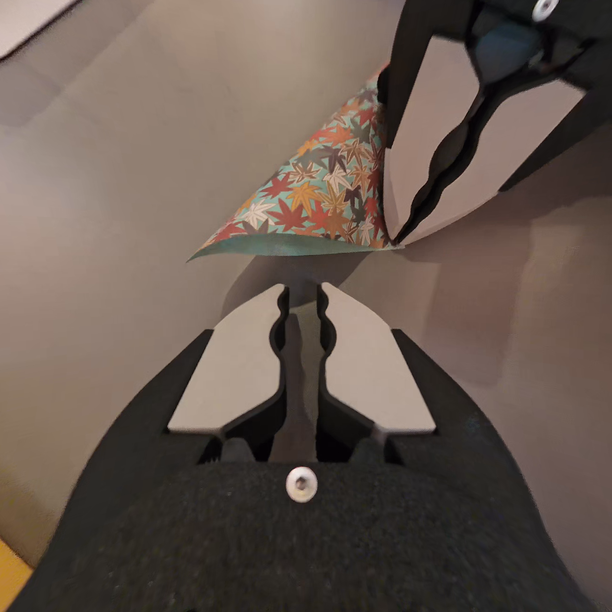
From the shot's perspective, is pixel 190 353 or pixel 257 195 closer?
pixel 190 353

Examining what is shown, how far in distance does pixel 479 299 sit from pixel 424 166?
9.1 cm

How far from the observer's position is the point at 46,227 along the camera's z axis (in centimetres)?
18.3

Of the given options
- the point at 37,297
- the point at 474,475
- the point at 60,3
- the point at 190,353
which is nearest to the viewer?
the point at 474,475

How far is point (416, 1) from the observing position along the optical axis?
0.318ft

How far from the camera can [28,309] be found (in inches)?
6.69

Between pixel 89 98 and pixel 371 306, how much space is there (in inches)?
10.93

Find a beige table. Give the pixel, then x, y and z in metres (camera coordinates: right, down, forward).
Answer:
(116, 215), at (-0.136, -0.065, 0.184)

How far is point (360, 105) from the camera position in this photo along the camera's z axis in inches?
5.83

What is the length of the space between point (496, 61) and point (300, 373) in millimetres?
179

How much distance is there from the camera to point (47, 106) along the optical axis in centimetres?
20.6

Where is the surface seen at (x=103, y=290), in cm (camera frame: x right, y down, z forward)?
(-13.6, -1.0, 17.2)

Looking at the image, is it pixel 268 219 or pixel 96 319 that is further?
pixel 96 319

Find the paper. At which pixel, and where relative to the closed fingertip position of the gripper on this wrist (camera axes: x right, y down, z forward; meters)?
(314, 198), offset (0.006, -0.044, -0.014)

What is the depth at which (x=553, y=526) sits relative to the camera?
137mm

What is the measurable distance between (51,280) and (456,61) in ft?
0.843

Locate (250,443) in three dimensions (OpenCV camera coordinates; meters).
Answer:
(-0.015, 0.038, 0.070)

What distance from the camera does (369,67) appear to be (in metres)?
0.207

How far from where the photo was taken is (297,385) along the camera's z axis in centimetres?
15.6
